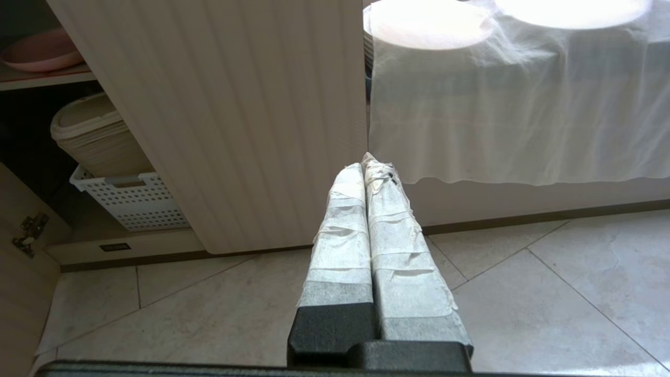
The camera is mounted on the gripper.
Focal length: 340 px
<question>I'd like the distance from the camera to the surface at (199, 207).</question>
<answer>723 mm</answer>
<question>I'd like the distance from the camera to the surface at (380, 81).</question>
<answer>564 mm</answer>
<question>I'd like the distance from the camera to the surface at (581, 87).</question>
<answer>586 mm</answer>
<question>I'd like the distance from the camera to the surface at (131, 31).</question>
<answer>463 mm</answer>
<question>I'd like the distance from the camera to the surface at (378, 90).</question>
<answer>570 mm</answer>
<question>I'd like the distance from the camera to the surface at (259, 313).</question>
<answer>776 mm</answer>
